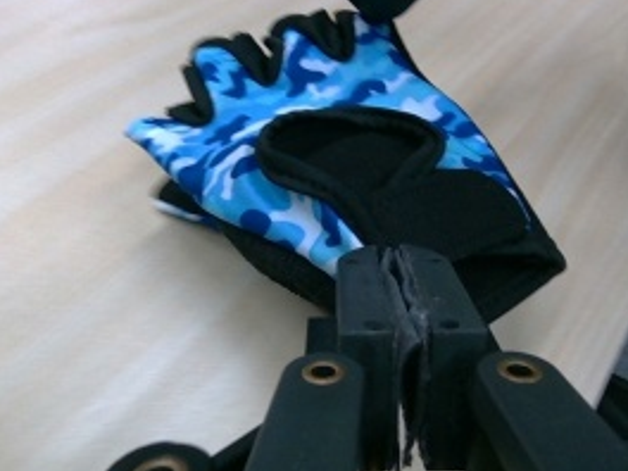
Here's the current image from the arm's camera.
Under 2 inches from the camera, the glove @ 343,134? no
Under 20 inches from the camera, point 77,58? yes
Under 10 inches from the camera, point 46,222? yes
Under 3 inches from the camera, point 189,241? no
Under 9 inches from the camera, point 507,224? yes
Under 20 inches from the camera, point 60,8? yes
